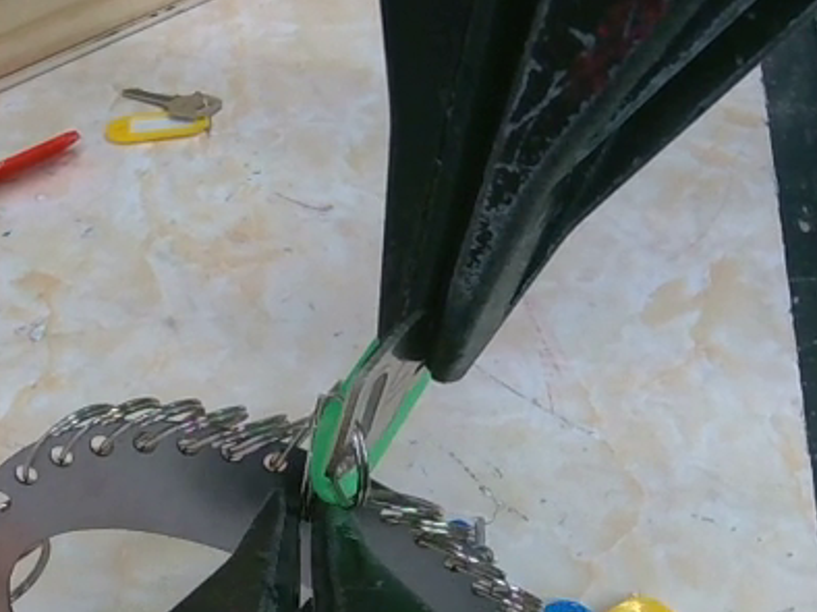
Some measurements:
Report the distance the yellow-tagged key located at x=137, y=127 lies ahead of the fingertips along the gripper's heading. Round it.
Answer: It's 27 centimetres.
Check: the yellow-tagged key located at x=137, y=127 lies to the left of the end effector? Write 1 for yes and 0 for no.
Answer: 1
